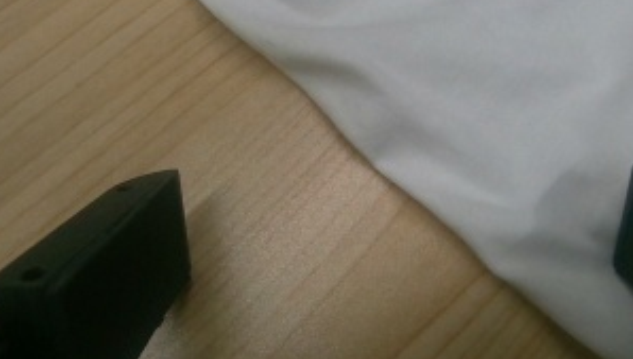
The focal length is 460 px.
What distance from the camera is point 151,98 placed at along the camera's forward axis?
11.6cm

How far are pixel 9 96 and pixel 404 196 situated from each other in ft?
0.328

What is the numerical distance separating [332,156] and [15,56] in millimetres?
86

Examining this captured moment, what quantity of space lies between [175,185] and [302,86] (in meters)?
0.045

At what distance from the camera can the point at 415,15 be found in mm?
115

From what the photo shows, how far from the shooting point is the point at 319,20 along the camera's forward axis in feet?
0.380

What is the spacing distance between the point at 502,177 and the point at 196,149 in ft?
0.234

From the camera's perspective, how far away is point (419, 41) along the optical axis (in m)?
0.112

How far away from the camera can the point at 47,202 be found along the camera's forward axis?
0.110m

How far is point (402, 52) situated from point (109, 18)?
78 millimetres

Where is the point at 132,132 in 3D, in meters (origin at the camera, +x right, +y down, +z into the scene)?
(-0.044, -0.011, 0.113)

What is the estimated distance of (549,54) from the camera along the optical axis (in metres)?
0.110

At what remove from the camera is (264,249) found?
0.338 feet

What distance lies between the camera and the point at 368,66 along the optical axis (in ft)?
0.360

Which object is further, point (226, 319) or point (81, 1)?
point (81, 1)

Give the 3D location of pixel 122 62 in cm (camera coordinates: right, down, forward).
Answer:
(-4.9, -3.0, 12.0)

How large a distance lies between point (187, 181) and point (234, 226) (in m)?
0.016

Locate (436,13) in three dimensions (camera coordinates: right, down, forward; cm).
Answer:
(3.1, -4.3, 11.5)

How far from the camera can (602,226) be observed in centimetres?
9.8

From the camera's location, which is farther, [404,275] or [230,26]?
[230,26]

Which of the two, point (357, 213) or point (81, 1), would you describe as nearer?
point (357, 213)
